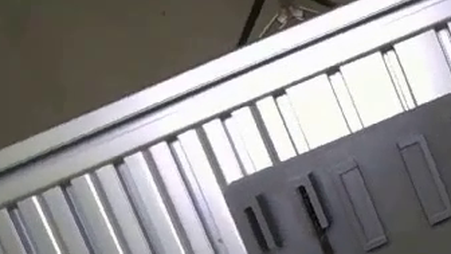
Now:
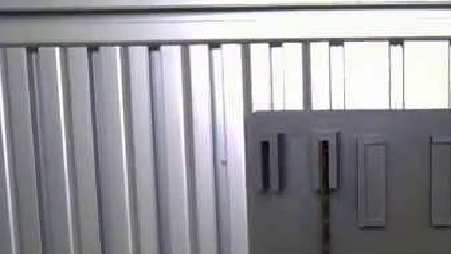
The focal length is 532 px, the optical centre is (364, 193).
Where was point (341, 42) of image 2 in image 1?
[283, 90]
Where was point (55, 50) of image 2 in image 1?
[32, 199]
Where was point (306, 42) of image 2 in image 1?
[252, 103]
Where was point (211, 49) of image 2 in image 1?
[169, 143]
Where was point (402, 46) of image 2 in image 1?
[339, 72]
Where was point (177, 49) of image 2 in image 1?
[139, 155]
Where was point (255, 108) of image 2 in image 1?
[229, 180]
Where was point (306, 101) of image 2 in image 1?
[273, 156]
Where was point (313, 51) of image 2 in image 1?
[261, 109]
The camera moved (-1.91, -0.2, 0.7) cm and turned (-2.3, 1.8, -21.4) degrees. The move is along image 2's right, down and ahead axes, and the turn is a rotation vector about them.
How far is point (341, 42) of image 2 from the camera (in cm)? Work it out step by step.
Match in image 1: (283, 90)
Lens distortion: small
With the camera's turn undone = (283, 90) rotated by (2.3, -1.8, 21.4) degrees = (313, 42)
Shift in x = 313 − 341 = -28 px
Pixels from centre = 313 − 364 = -51 px
Depth = (focal length × move right − pixels from centre × move ahead) ÷ shift = (532 × (-1.91) − (-51) × 0.7) ÷ (-28) = (-1016.12 − (-35.7)) ÷ (-28) = -980.42 ÷ (-28) = 35.0 cm
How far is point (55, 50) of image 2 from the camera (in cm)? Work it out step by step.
Match in image 1: (32, 199)
Lens distortion: too large to triangulate
Estimated depth ≈ 34.3 cm
